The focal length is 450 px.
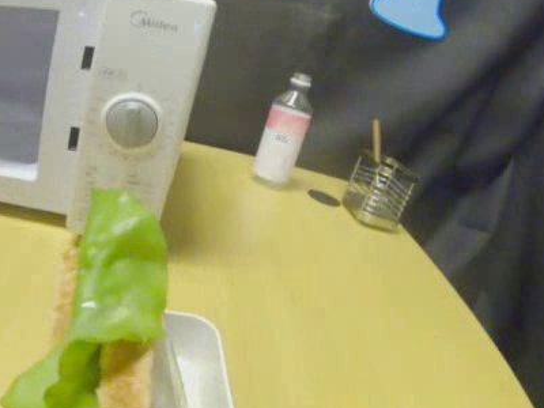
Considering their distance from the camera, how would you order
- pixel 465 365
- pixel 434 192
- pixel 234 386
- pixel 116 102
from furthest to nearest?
pixel 434 192
pixel 465 365
pixel 116 102
pixel 234 386

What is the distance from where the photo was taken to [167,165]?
348mm

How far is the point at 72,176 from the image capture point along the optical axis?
33.9 cm

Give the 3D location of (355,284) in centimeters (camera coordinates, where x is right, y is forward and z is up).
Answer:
(9.3, 45.7, -9.4)

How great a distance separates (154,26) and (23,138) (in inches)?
6.84

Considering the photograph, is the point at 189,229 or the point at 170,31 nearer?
the point at 170,31

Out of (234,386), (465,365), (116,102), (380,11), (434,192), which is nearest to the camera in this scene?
(234,386)

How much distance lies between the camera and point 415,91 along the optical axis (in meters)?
0.77

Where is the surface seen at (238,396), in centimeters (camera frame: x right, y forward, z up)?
(-1.5, 25.1, -13.7)

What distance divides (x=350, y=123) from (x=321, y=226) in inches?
11.74

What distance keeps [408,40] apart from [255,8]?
11.08 inches

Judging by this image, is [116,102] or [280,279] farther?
[280,279]

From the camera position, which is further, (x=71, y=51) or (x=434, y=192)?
(x=434, y=192)

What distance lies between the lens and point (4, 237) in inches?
12.50

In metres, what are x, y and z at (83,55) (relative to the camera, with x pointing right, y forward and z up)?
(-0.136, 0.300, 0.138)

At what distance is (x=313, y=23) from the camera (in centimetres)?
69.2

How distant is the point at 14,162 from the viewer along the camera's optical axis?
0.35 meters

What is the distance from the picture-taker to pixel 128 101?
310 mm

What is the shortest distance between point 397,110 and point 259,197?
1.219 feet

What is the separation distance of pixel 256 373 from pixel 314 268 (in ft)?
0.64

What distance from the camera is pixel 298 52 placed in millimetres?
713

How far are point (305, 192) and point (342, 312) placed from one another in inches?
12.95

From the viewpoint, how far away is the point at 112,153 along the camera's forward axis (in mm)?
327
